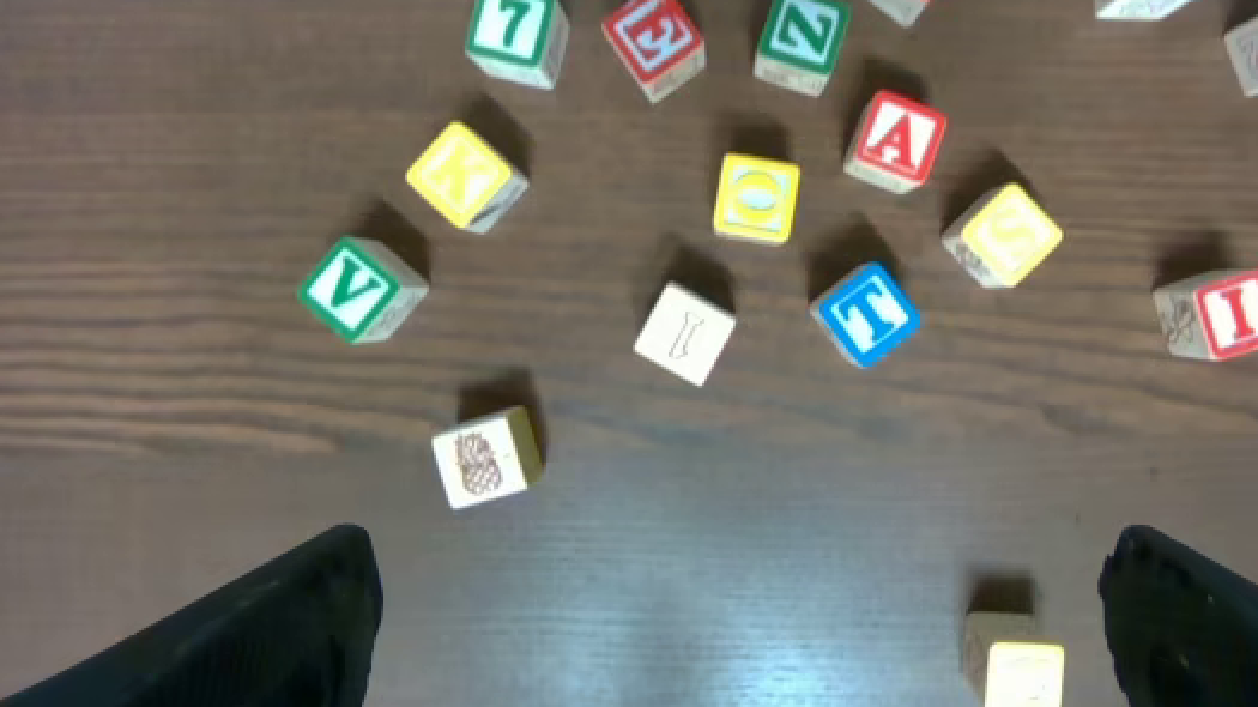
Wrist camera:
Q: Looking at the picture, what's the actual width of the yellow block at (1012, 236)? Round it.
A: Width-wise, the yellow block at (1012, 236) comes in at 3 centimetres.
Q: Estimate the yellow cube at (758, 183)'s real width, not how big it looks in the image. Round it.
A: The span of the yellow cube at (758, 183) from edge to edge is 3 centimetres.
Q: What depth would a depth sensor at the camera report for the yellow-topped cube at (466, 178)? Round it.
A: Relative to the camera, the yellow-topped cube at (466, 178) sits at a depth of 30 centimetres.
